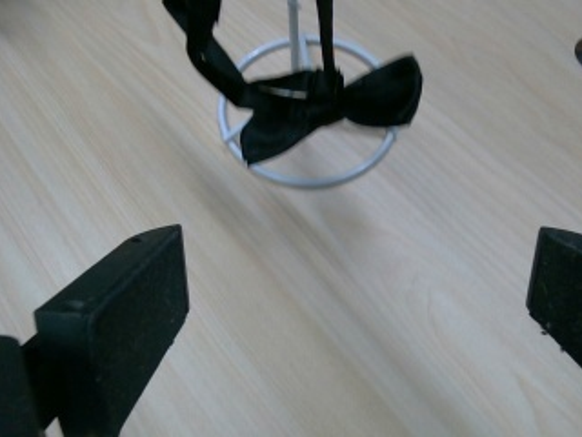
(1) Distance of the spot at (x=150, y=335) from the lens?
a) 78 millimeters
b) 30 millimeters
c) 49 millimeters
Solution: a
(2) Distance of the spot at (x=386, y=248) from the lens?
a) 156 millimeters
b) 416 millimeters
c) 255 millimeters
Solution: c
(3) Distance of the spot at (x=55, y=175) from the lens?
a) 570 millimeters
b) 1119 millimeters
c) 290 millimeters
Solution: c
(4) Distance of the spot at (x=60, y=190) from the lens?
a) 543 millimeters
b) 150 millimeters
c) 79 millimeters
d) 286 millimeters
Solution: d
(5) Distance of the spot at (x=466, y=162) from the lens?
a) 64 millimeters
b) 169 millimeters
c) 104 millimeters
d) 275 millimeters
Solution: d
